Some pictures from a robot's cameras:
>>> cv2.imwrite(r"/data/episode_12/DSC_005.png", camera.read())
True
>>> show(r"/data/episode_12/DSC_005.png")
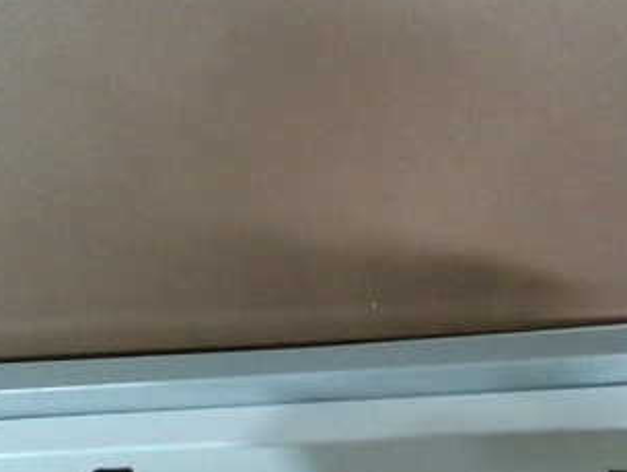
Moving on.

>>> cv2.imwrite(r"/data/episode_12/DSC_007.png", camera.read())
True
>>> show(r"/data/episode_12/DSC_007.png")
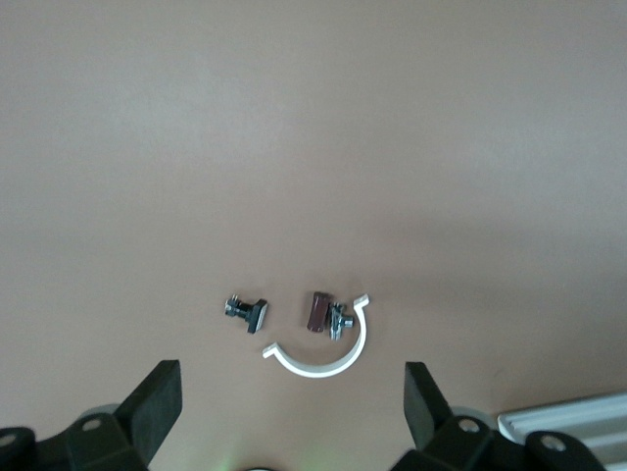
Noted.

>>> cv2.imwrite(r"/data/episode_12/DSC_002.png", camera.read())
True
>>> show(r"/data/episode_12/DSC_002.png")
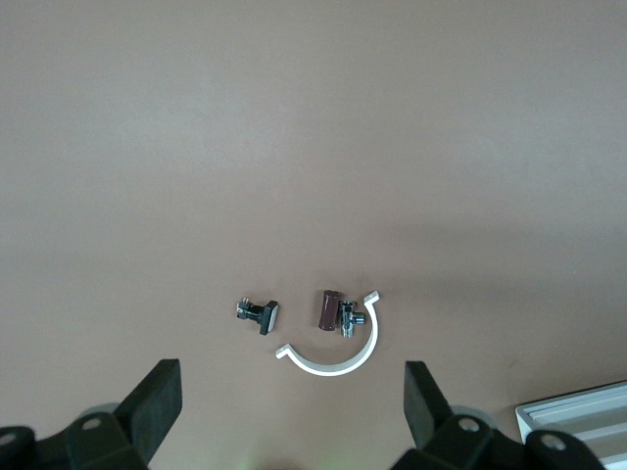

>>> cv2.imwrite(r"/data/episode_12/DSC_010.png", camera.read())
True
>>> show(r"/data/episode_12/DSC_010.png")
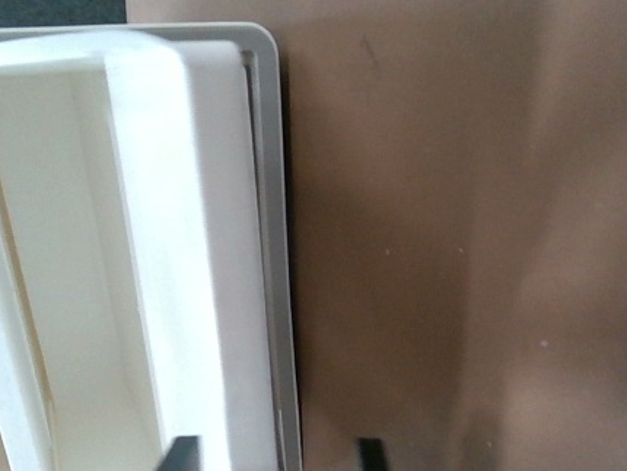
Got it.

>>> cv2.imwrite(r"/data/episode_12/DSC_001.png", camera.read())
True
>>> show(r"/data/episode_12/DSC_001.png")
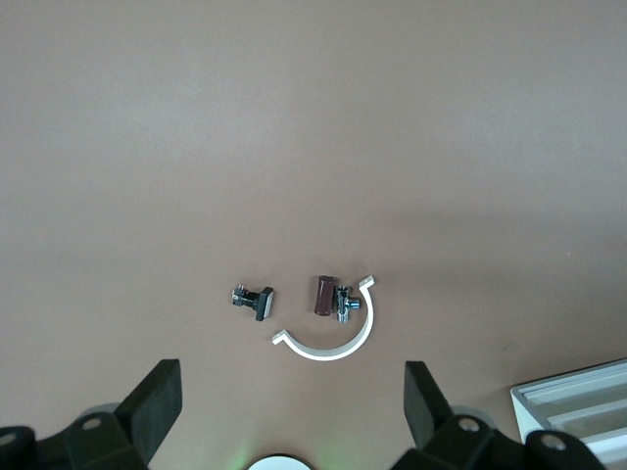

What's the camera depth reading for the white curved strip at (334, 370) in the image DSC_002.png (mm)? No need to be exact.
The camera is 645 mm from the white curved strip at (334, 370) in the image DSC_002.png.
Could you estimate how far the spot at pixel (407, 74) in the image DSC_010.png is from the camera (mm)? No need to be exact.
Maybe 203 mm.
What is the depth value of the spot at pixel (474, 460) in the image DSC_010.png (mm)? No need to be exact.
About 197 mm from the camera.
